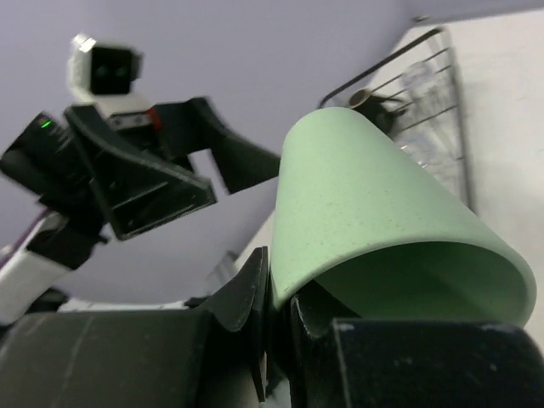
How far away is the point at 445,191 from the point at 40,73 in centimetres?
70.1

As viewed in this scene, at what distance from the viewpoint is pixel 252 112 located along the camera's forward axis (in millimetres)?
737

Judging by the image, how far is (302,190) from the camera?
124 mm

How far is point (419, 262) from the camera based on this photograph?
14.3 cm

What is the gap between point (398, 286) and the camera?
14.4 cm

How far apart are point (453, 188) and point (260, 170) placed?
0.321 metres

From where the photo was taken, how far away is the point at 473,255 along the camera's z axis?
12.0 centimetres

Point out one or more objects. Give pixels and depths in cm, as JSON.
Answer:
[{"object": "cup", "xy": [374, 212], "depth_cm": 9.3}]

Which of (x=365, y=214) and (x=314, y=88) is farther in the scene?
(x=314, y=88)

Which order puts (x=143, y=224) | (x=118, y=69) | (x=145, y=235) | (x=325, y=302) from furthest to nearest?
(x=145, y=235) → (x=118, y=69) → (x=143, y=224) → (x=325, y=302)

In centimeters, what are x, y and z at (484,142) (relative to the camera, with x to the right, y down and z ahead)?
(29.5, -9.6, 47.5)

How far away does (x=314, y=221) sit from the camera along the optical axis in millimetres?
103

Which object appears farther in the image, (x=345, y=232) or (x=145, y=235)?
(x=145, y=235)

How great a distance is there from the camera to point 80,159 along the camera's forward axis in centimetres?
29.4

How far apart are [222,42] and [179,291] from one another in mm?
594

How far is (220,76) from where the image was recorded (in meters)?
0.683

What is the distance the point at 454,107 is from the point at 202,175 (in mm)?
514

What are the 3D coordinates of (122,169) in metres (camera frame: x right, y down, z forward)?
(-0.109, -0.028, 0.232)
